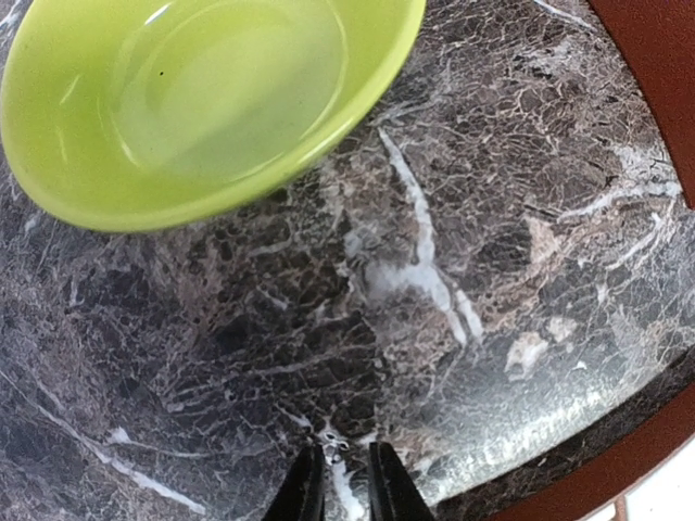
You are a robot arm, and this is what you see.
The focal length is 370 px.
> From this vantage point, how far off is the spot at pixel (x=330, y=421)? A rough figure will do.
About 11 centimetres from the camera.
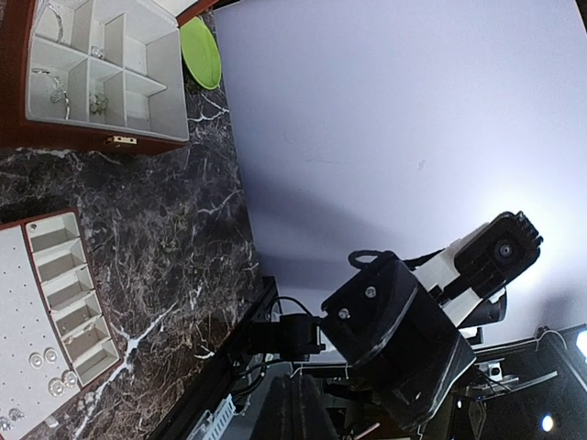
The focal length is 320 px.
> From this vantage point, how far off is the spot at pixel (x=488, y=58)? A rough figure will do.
About 55 centimetres from the camera.
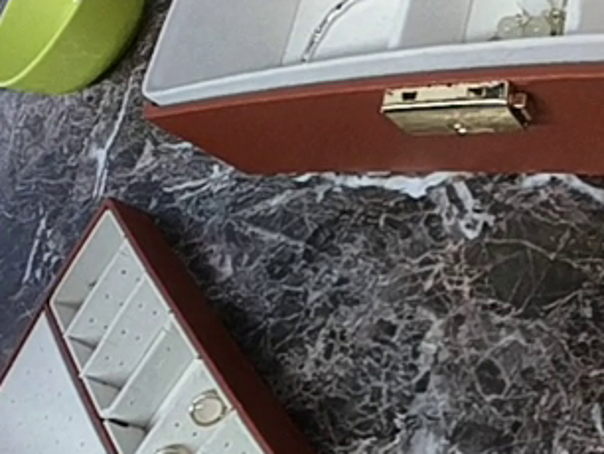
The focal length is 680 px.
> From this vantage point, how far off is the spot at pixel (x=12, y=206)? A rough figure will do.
About 40 centimetres from the camera.
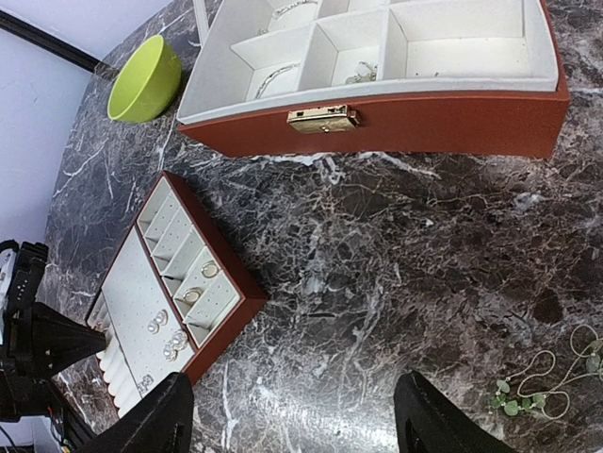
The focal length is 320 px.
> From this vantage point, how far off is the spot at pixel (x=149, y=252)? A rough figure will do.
About 26 centimetres from the camera.
